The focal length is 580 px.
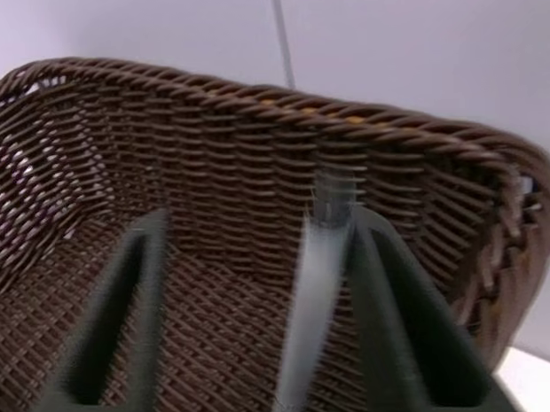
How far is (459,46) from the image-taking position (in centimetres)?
20.2

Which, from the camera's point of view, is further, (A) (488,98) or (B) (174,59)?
(B) (174,59)

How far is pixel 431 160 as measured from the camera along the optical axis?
0.21 m

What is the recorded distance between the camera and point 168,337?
28.8cm

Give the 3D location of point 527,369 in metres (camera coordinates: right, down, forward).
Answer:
(0.109, 0.072, 0.260)

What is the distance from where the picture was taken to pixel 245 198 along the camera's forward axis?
284 mm

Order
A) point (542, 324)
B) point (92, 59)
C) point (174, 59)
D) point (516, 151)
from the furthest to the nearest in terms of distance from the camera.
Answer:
point (92, 59)
point (174, 59)
point (542, 324)
point (516, 151)

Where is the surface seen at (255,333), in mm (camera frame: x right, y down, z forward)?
(-10, 63, 281)

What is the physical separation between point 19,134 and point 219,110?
0.463ft

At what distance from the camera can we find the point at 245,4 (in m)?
0.24

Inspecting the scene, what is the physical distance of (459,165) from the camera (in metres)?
0.21

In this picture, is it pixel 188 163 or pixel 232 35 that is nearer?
pixel 232 35

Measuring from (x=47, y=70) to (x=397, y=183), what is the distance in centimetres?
22.0

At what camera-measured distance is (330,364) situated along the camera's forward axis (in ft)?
0.86

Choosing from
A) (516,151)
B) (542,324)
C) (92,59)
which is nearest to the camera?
(516,151)

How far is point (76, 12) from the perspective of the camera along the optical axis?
12.58 inches

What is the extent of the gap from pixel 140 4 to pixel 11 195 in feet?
0.45

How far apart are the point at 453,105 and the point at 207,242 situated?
155mm

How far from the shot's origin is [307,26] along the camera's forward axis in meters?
0.23

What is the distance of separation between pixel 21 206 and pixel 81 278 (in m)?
0.06

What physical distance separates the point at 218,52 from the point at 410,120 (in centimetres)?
9.9

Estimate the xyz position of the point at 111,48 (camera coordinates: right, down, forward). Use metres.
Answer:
(-0.092, -0.088, 0.321)
